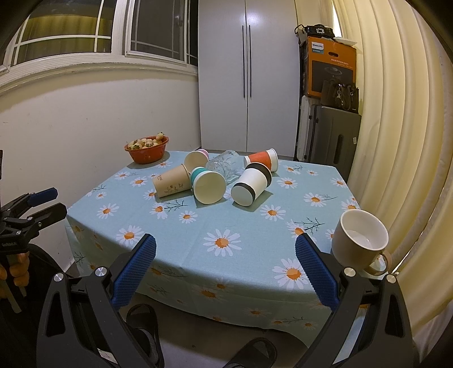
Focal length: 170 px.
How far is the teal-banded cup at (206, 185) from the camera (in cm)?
38.6
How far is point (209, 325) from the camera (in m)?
0.469
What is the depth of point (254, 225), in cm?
33.1
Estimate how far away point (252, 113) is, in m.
1.585
